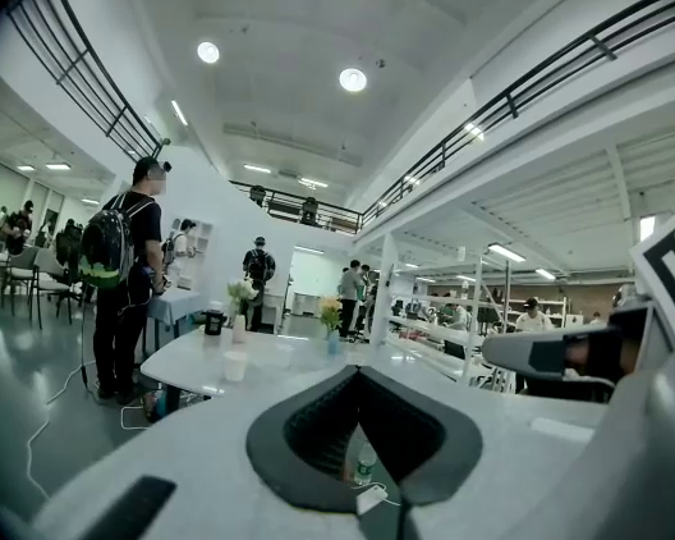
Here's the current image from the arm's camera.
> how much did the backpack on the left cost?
can't tell from the photo
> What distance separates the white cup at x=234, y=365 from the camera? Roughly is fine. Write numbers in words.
fifty-two centimetres
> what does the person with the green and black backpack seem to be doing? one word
standing
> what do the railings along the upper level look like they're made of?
they look like they're made of dark painted metal.
